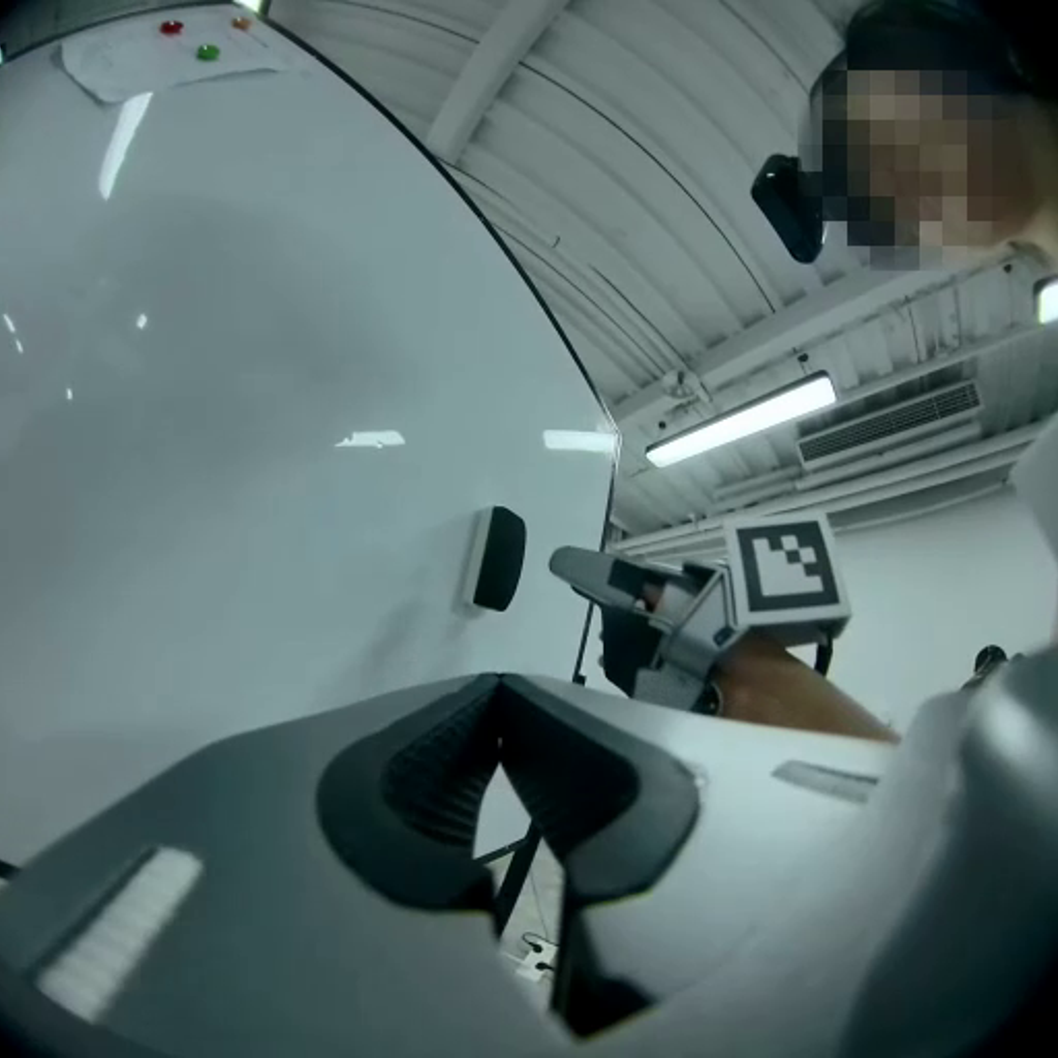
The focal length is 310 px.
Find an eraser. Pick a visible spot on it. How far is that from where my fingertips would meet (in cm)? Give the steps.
Where the fingertips would meet: pixel (526, 668), depth ≈ 11.0 cm
Eraser: pixel (499, 558), depth ≈ 33.5 cm
Ahead = object depth - fingertip depth = 33.5 - 11.0 = 22.5 cm
Right of the fingertips ≈ -1.5 cm
Down from the fingertips ≈ -1.7 cm
Straight-line distance = sqrt(ahead^2 + right^2 + down^2) = sqrt(22.5^2 + (-1.5)^2 + (-1.7)^2) = 22.6 cm
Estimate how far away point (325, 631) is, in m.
0.211
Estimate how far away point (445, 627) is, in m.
0.300
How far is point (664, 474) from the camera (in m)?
2.391
